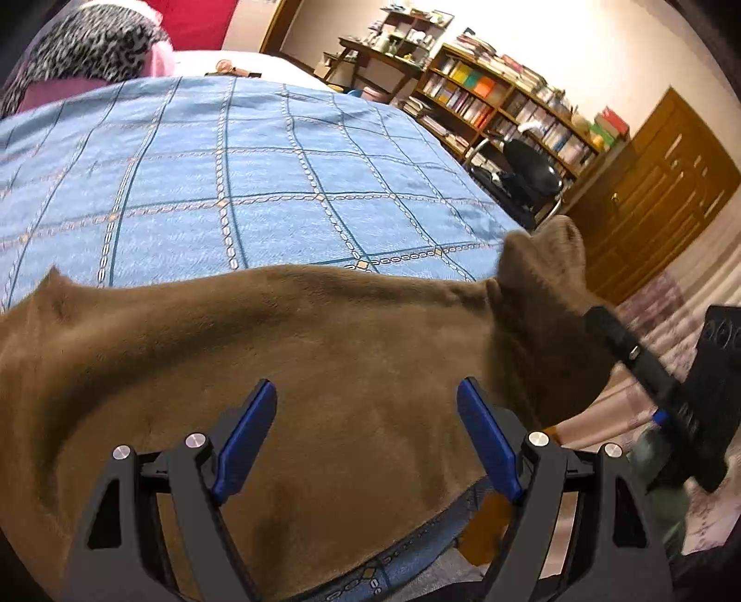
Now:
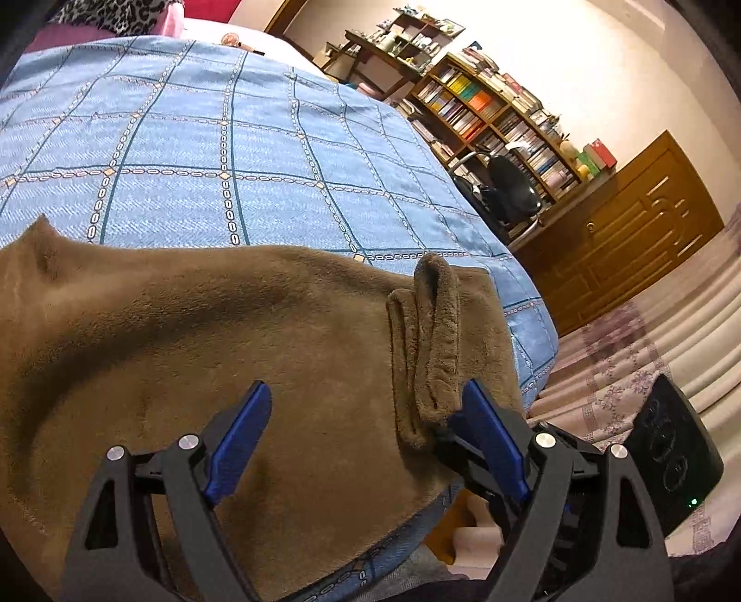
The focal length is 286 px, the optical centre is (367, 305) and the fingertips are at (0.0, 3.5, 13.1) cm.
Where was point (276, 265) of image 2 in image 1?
[262, 285]
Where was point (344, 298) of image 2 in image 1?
[337, 309]
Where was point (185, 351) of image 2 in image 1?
[182, 376]
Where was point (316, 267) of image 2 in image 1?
[304, 282]
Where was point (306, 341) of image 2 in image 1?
[297, 356]
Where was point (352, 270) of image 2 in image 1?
[344, 279]
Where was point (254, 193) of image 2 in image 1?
[252, 216]
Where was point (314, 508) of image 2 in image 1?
[320, 512]
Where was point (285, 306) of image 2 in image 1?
[275, 324]
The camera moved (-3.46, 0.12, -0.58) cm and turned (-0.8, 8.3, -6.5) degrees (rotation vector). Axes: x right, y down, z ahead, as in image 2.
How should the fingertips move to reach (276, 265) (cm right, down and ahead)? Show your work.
In image 1: (262, 285)
Lens distortion: small
With the camera's turn undone = (262, 285) rotated by (0.8, -8.3, 6.5) degrees = (215, 264)
Disparity in x = 215 − 276 = -61 px
Pixels from centre = 215 − 367 = -152 px
Depth = (focal length × move right − pixels from centre × move ahead) / disparity = (286 × (-3.46) − (-152) × (-0.58)) / (-61) = (-989.56 − 88.16) / (-61) = -1077.72 / (-61) = 17.7 cm
Right of the camera ≈ -5.9 cm
Down from the camera ≈ -2.6 cm
Offset = (right, down, depth) − fingertips = (-5.9, -2.6, 17.7) − (0.0, 3.5, 13.1) = (-5.9, -6.1, 4.6) cm
Is that point where the fingertips would close? no
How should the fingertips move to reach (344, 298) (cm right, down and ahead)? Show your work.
In image 1: (337, 309)
Lens distortion: small
With the camera's turn undone = (337, 309) rotated by (0.8, -8.3, 6.5) degrees = (294, 299)
Disparity in x = 294 − 344 = -50 px
Pixels from centre = 294 − 367 = -73 px
Depth = (focal length × move right − pixels from centre × move ahead) / disparity = (286 × (-3.46) − (-73) × (-0.58)) / (-50) = (-989.56 − 42.34) / (-50) = -1031.9 / (-50) = 20.6 cm
Right of the camera = (x − centre x) × depth / focal length = (344 − 367) × 20.6 / 286 = -1.7 cm
Down from the camera = (y − centre y) × depth / focal length = (298 − 305) × 20.6 / 286 = -0.5 cm
Offset = (right, down, depth) − fingertips = (-1.7, -0.5, 20.6) − (0.0, 3.5, 13.1) = (-1.7, -4.0, 7.5) cm
Is that point where the fingertips would close? no
